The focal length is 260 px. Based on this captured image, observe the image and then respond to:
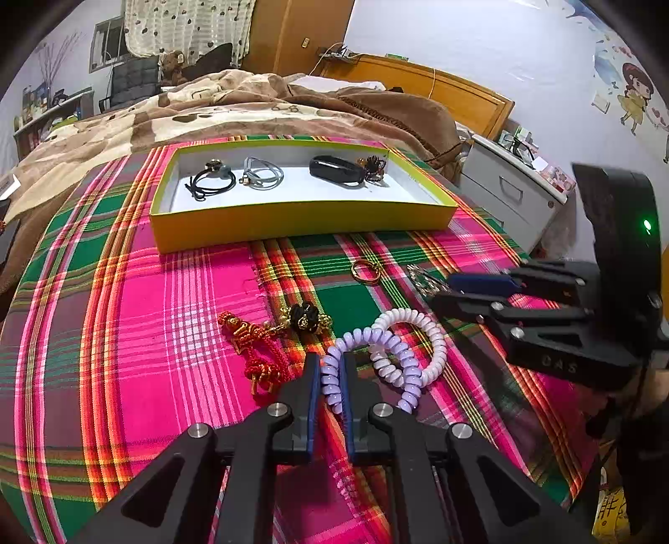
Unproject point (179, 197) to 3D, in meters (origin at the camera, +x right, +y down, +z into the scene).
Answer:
(-0.148, -0.093, 0.206)

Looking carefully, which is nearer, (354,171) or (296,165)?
(354,171)

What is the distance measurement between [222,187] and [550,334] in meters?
0.29

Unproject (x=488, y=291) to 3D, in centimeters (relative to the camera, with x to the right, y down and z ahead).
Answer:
(11.6, -0.1, 16.4)

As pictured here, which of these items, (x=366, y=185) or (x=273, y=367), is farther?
(x=366, y=185)

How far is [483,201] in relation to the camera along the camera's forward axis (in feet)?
2.56

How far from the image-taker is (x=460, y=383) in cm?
14.1

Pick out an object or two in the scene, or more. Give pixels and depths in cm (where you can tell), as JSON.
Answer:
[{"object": "black band", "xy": [337, 170]}, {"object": "pale pink coil tie", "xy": [422, 339]}, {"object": "gold ring", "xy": [365, 270]}, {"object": "red knotted charm", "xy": [251, 347], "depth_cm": 12.7}, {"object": "purple coil hair tie", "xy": [335, 368]}, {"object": "yellow-green tray", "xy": [301, 218], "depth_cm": 18.4}]

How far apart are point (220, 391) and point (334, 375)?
5.8cm

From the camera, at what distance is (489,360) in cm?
15.7

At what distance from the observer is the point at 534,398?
0.459 ft

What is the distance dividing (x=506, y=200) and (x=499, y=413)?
871 millimetres

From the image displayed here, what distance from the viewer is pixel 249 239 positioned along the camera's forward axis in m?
0.18

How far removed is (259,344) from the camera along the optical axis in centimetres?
13.4

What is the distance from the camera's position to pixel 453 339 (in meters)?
0.16

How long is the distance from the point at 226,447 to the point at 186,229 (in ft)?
0.47

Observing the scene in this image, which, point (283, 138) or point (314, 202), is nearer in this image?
point (314, 202)

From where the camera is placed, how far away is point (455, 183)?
0.83m
